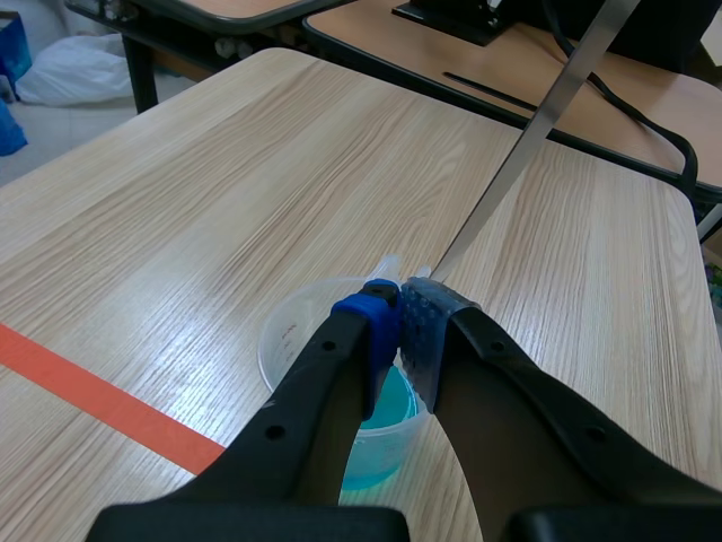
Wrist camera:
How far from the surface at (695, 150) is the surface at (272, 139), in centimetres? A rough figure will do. 62
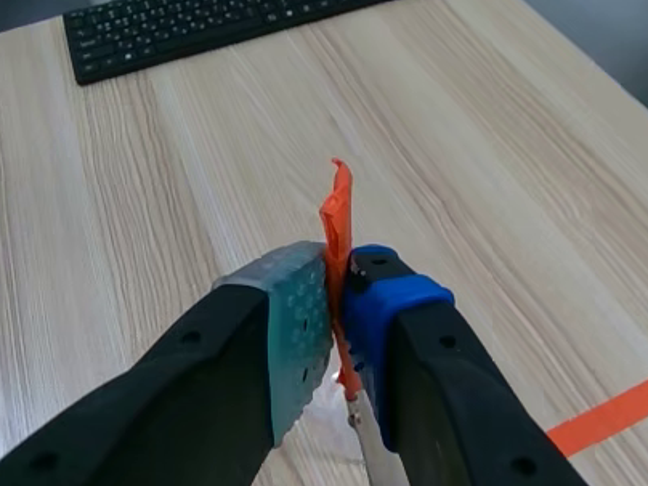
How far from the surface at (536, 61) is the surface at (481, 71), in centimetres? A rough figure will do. 6
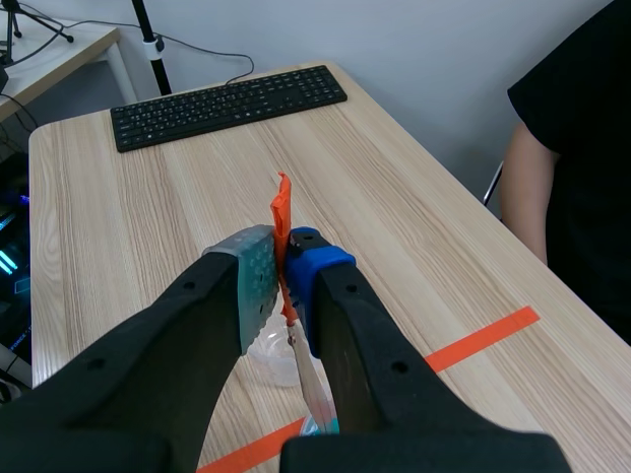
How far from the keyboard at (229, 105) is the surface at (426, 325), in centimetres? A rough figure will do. 53
